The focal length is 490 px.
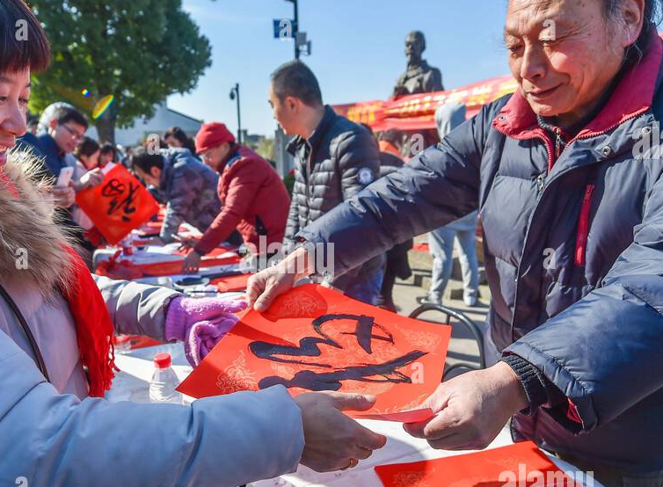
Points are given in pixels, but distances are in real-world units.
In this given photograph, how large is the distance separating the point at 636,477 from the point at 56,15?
21.9 metres

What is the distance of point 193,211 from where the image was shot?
5377 mm

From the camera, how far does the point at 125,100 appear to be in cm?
2035

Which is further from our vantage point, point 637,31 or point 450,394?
point 637,31

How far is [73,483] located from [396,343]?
3.03ft

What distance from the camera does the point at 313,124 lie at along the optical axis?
12.4ft

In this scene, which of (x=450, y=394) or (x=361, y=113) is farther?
(x=361, y=113)

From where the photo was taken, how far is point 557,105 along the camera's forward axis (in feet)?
4.97

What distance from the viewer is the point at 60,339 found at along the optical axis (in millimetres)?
1038

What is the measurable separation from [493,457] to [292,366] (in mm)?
605

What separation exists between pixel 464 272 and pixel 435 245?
2.17 feet

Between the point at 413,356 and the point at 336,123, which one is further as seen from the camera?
the point at 336,123

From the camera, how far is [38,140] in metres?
4.42

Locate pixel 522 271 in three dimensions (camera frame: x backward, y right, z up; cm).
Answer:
(-150, 55, -9)

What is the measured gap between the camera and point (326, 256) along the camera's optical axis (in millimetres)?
1878

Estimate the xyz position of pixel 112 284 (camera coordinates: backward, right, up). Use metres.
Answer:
(-1.82, -0.84, -0.16)

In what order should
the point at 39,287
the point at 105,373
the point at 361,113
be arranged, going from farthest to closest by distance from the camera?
the point at 361,113 > the point at 105,373 > the point at 39,287

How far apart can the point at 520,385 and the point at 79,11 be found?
22195 mm

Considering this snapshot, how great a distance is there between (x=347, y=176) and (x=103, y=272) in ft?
6.45

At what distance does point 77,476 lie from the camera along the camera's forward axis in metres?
0.69

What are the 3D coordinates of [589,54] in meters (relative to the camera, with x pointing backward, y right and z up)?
(-1.45, 0.68, 0.49)

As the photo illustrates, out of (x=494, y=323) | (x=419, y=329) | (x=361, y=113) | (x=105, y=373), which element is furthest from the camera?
(x=361, y=113)

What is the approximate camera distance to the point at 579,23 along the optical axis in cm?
145
